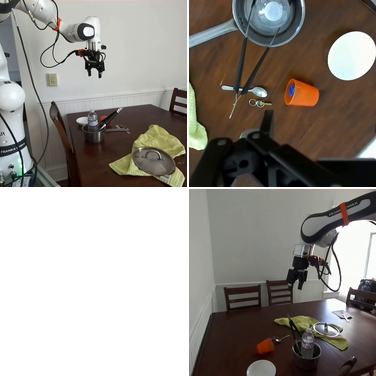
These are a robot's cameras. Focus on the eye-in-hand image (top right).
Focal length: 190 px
The true width of the cup near (305,93) is 2.6 inches.
From where the picture was taken, the cup near (305,93) is about 20.8 inches away.
The depth of the spoon near (259,91) is 22.4 inches.
